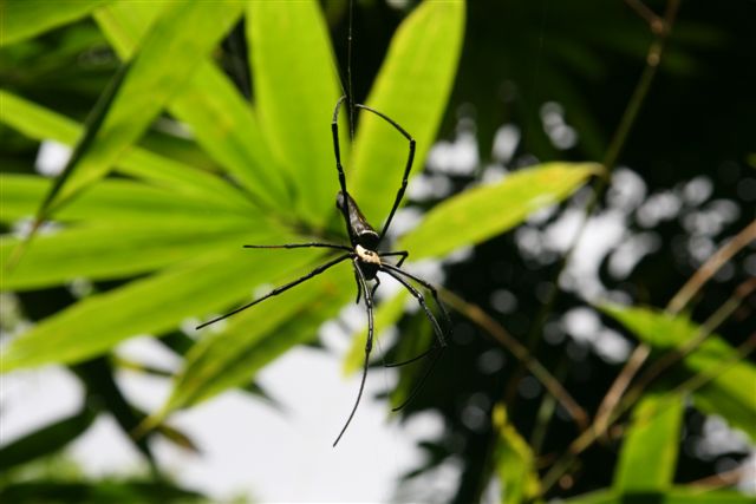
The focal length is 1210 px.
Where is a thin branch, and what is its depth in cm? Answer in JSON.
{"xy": [517, 354], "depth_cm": 62.4}
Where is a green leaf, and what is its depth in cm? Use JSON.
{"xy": [493, 208], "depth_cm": 62.8}
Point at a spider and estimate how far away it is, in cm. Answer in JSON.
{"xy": [365, 263], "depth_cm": 50.3}
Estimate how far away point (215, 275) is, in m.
0.620
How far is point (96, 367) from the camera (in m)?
0.801
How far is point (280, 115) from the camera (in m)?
0.582
